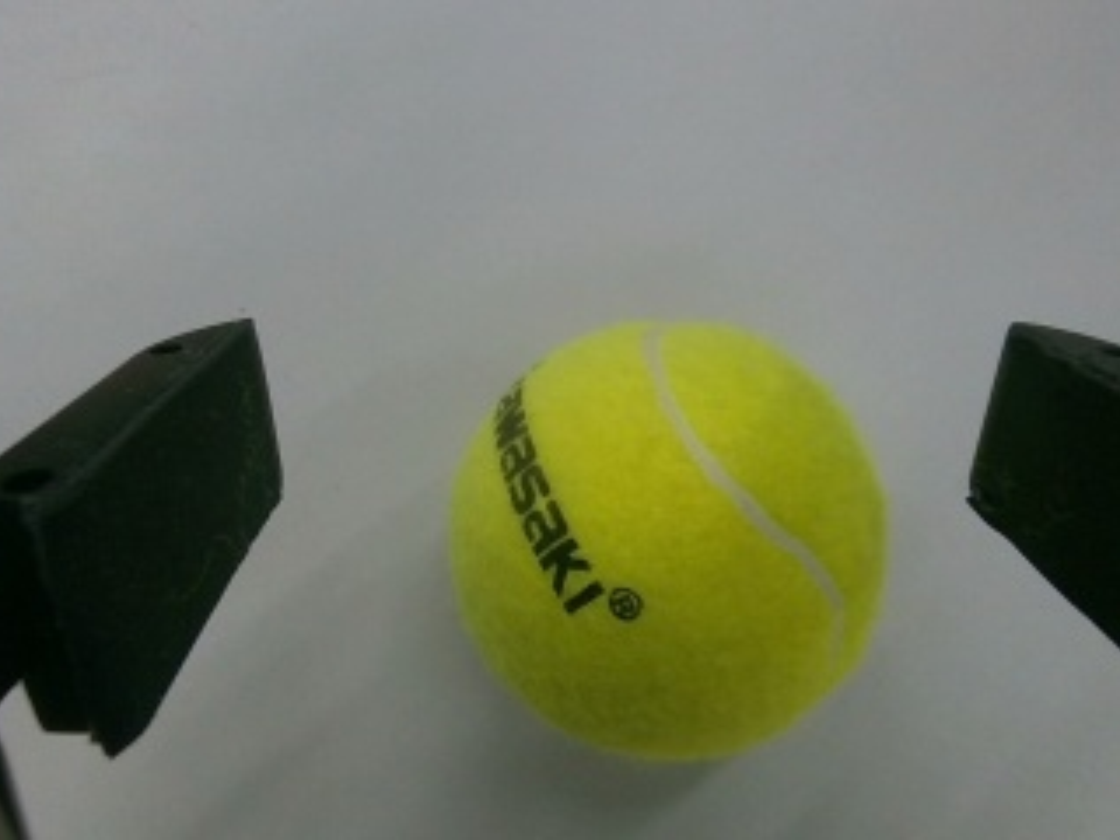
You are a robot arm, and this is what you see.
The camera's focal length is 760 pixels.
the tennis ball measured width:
5.8 centimetres
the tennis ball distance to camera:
8.8 centimetres
